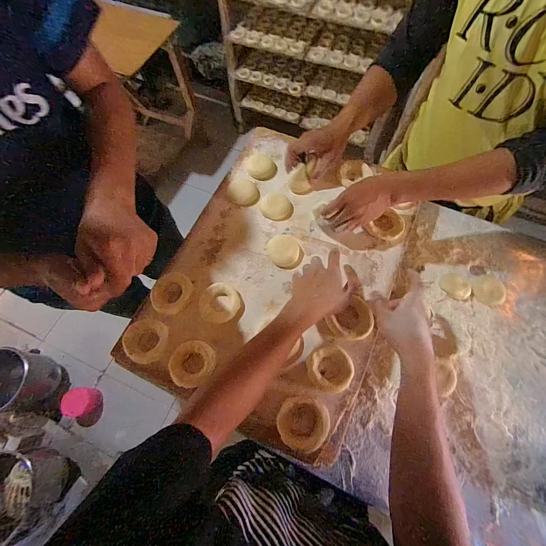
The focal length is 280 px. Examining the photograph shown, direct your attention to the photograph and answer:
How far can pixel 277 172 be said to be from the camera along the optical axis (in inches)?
24.93

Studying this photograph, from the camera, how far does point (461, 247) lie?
631 millimetres

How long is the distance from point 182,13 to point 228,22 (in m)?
0.27

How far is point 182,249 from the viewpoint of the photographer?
56.7 centimetres

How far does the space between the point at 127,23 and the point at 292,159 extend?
139.3cm

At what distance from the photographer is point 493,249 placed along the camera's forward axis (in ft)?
2.04

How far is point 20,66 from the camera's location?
1.291ft

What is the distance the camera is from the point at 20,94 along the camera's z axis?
0.38 meters

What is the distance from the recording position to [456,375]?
52.0 centimetres

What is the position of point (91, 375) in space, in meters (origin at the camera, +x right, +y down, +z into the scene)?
(-0.967, 0.544, 1.473)

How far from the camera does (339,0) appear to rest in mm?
1172

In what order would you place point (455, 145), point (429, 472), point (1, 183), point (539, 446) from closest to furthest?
point (429, 472) < point (1, 183) < point (539, 446) < point (455, 145)

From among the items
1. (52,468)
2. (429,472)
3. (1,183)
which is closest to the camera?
(429,472)

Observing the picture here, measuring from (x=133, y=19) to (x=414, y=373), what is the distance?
184.9cm

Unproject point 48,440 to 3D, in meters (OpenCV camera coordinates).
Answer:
(-0.977, 0.730, 1.207)

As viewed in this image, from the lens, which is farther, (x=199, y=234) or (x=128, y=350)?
(x=199, y=234)

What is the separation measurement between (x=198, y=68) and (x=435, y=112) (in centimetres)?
156.5

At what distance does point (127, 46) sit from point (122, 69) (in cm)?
10.5

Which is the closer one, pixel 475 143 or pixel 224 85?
pixel 475 143

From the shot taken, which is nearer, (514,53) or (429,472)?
(429,472)

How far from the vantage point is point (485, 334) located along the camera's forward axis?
0.55m

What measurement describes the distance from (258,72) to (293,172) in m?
1.34

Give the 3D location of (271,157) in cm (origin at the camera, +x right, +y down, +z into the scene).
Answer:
(-0.4, -27.0, 64.6)
